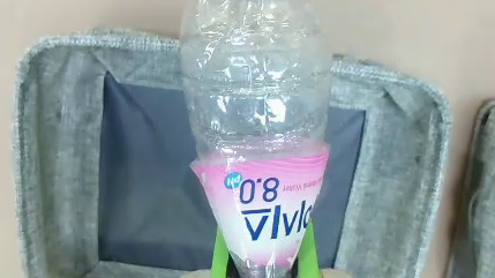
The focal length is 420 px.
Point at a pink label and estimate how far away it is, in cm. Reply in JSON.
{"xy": [261, 201], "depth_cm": 11.4}
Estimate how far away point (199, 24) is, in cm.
12.1
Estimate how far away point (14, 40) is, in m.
0.32
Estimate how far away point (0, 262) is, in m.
0.36
